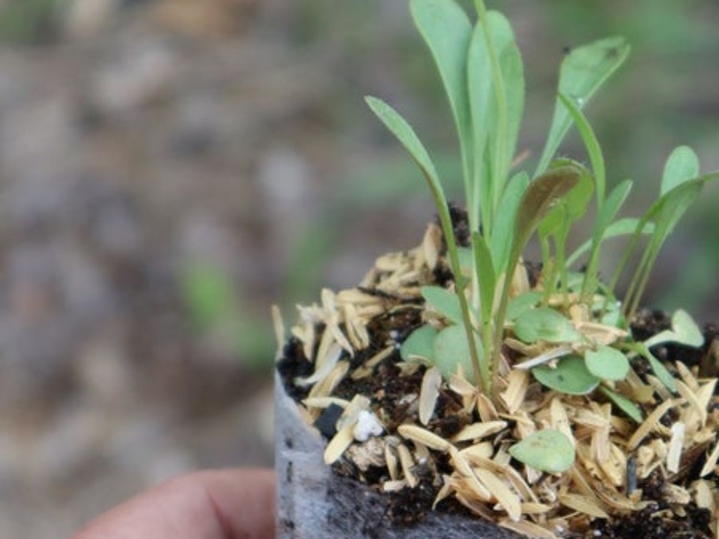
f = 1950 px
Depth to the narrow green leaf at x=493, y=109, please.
About 24.6 cm.
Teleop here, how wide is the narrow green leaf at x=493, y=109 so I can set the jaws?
About 0.7 cm.
